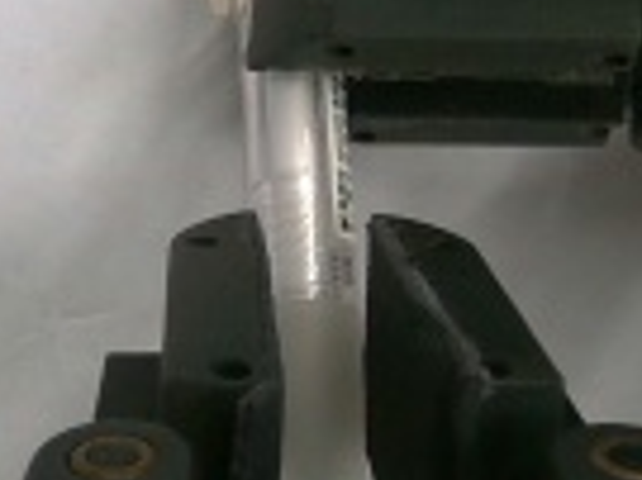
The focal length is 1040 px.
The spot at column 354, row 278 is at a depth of 10.2 cm.
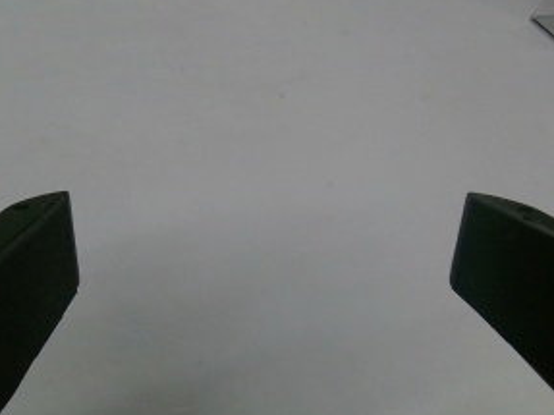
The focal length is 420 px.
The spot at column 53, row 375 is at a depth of 12.9 cm.
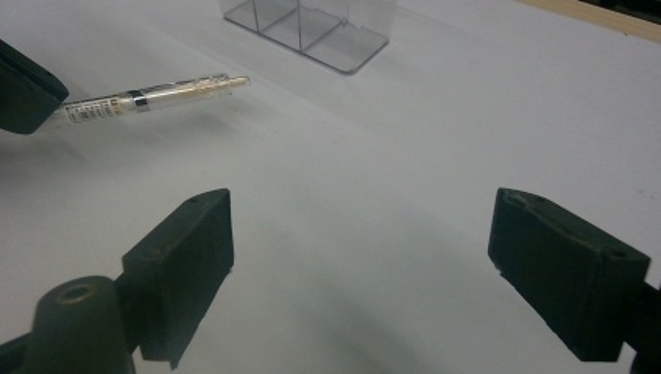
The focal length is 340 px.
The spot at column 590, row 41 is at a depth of 27.1 cm.
